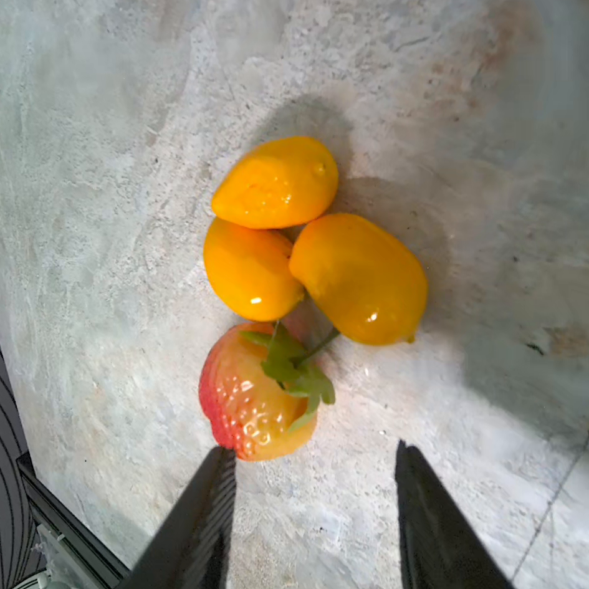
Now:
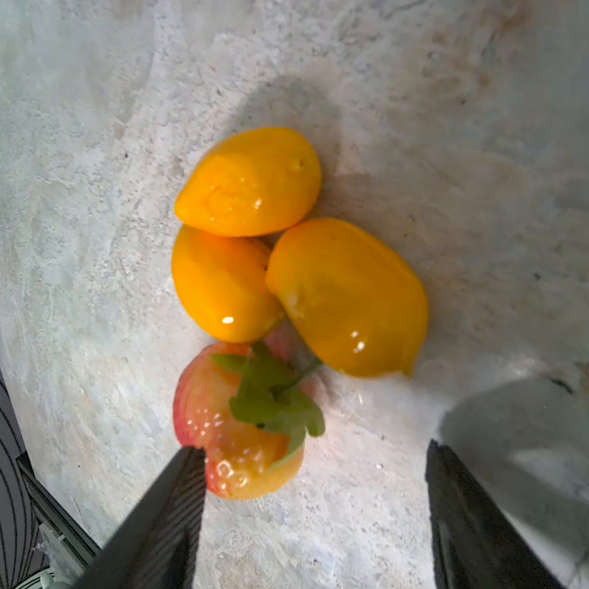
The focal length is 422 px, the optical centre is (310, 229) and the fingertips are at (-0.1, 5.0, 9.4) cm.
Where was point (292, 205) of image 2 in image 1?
[314, 201]
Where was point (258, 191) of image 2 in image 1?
[288, 188]
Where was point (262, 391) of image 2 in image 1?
[284, 361]
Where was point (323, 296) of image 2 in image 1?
[343, 275]
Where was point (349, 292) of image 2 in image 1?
[364, 271]
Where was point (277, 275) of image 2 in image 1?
[300, 261]
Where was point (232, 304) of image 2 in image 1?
[260, 286]
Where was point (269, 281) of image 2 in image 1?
[292, 267]
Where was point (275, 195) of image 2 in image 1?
[302, 192]
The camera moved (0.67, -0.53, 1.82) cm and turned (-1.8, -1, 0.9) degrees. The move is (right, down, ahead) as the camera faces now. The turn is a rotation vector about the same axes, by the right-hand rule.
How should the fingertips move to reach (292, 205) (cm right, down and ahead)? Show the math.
Same point in image 1: (314, 201)
Lens distortion: small
Without the rotation = (314, 201) rotated by (1.8, 1, -0.9) degrees = (321, 188)
Disparity in x = 321 - 292 = 29 px
Pixels from centre = 321 - 310 = 11 px
Depth = (focal length · move right - pixels from centre · move ahead) / disparity = (422 · 0.67 - 11 · 1.82) / 29 = (282.74 - 20.02) / 29 = 262.72 / 29 = 9.1 cm
Right of the camera = (x - centre x) · depth / focal length = (292 - 310) · 9.1 / 422 = -0.4 cm
Down from the camera = (y - centre y) · depth / focal length = (205 - 229) · 9.1 / 422 = -0.5 cm
From the fingertips = (right, down, depth) - fingertips = (-0.4, -0.5, 9.1) - (-0.1, 5.0, 9.4) = (-0.3, -5.5, -0.3) cm
Between the fingers? no
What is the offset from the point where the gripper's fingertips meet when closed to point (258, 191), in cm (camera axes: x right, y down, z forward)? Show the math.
Same point in image 1: (288, 188)
Lens distortion: small
Without the rotation = (288, 188) rotated by (1.8, 1, -0.9) degrees = (295, 175)
Disparity in x = 295 - 258 = 37 px
Pixels from centre = 295 - 310 = -15 px
Depth = (focal length · move right - pixels from centre · move ahead) / disparity = (422 · 0.67 - (-15) · 1.82) / 37 = (282.74 - (-27.3)) / 37 = 310.04 / 37 = 8.4 cm
Right of the camera = (x - centre x) · depth / focal length = (258 - 310) · 8.4 / 422 = -1.0 cm
Down from the camera = (y - centre y) · depth / focal length = (191 - 229) · 8.4 / 422 = -0.8 cm
From the fingertips = (right, down, depth) - fingertips = (-1.0, -0.8, 8.4) - (-0.1, 5.0, 9.4) = (-0.9, -5.8, -1.0) cm
Between the fingers? no
